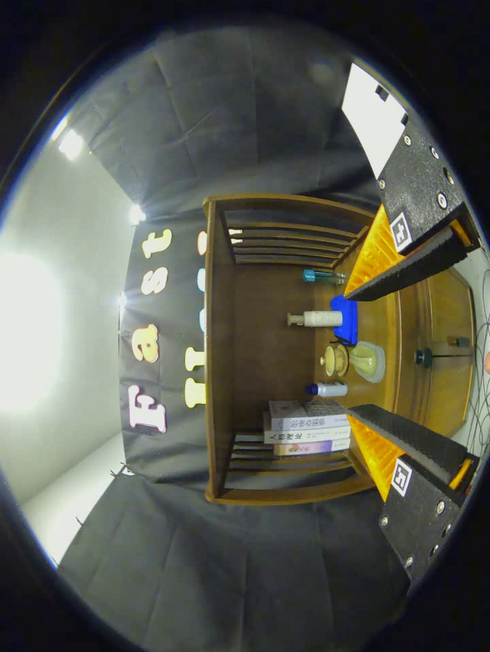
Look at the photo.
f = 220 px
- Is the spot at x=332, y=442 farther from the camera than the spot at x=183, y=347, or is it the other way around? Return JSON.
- {"answer": "spot at x=183, y=347"}
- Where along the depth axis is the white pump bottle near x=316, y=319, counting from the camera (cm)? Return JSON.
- {"answer_cm": 57.6}
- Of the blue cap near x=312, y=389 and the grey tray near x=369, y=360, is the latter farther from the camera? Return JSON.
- {"answer": false}
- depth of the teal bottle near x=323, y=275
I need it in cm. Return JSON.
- {"answer_cm": 57.7}
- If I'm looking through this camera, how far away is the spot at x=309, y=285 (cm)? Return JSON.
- {"answer_cm": 67.1}
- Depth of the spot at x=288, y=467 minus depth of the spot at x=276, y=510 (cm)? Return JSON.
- {"answer_cm": -30.6}
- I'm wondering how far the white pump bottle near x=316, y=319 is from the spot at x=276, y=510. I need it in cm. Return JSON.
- {"answer_cm": 85.2}
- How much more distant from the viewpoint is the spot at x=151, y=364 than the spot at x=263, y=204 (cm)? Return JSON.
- {"answer_cm": 87.7}
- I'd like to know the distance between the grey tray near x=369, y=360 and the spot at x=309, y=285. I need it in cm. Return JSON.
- {"answer_cm": 35.9}
